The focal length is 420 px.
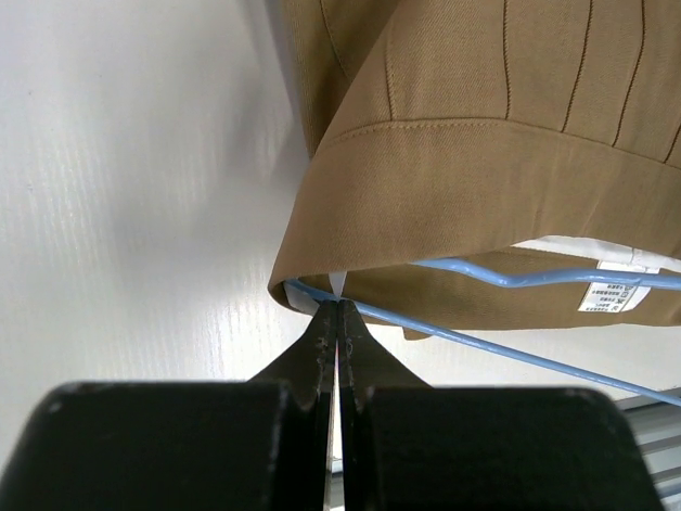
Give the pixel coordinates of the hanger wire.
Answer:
(512, 280)

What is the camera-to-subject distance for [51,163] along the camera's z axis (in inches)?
6.04

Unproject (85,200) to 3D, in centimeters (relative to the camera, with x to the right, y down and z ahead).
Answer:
(-9.7, -2.1, 16.0)

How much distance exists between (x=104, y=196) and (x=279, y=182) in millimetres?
67

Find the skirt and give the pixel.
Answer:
(469,180)

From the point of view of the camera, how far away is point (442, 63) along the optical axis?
153mm

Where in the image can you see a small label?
[608,298]

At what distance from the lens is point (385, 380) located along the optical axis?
79 mm

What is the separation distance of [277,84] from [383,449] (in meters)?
0.165

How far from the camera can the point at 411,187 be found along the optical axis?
152mm

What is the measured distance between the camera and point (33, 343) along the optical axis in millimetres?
166

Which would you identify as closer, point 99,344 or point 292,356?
point 292,356

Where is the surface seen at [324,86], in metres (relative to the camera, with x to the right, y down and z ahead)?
(-0.007, -0.070, 0.174)

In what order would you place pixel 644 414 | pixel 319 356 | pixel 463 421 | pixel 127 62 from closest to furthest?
pixel 463 421 < pixel 319 356 < pixel 127 62 < pixel 644 414

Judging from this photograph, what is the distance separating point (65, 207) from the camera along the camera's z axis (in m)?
0.158

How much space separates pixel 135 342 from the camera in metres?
0.177

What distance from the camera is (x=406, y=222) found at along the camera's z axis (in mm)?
153

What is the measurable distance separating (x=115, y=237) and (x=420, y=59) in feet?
0.436

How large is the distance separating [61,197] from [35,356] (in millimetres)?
65

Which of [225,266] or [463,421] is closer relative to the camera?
[463,421]
